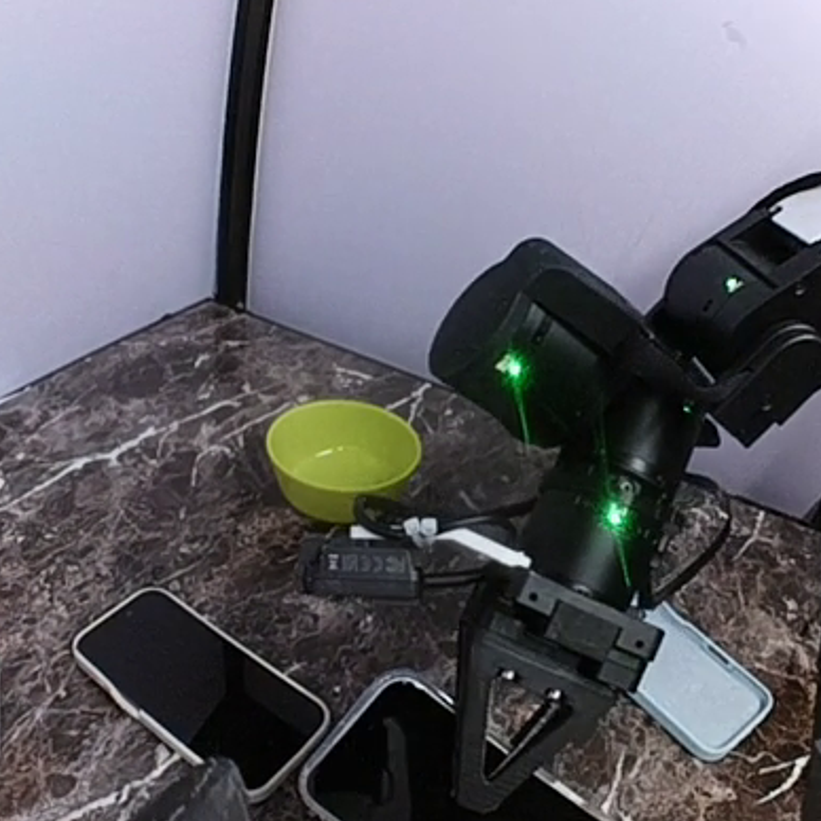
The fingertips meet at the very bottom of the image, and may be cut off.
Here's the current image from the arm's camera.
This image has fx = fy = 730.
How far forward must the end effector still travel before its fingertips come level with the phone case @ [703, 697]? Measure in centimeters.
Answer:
Roughly 26.1 cm ahead of the tips.
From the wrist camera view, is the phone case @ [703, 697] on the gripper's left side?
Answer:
No.
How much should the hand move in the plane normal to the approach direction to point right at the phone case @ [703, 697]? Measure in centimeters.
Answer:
It's 12.0 cm to the right and 25.0 cm down.
